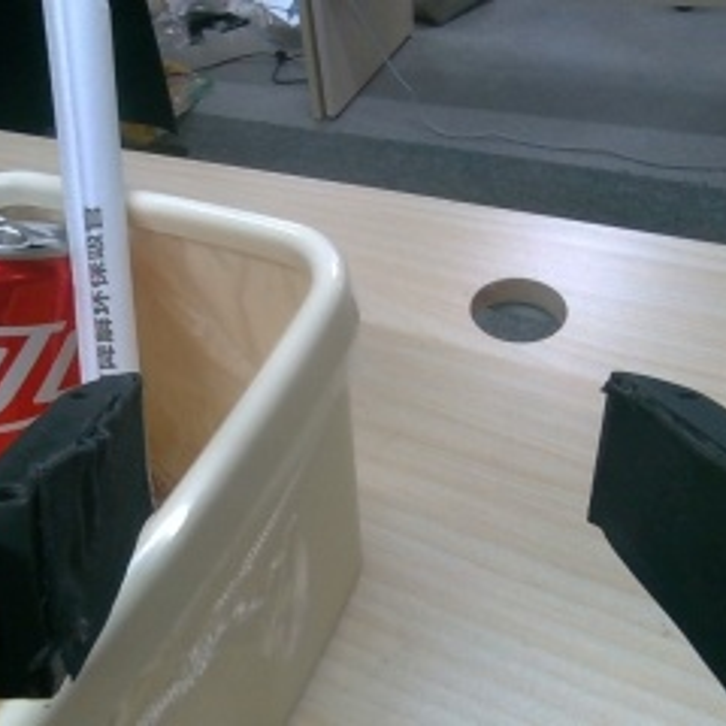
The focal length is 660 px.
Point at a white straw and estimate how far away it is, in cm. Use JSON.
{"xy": [74, 113], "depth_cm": 18.9}
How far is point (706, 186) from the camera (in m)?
1.385
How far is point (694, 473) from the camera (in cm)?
7.7
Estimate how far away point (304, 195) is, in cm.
44.9
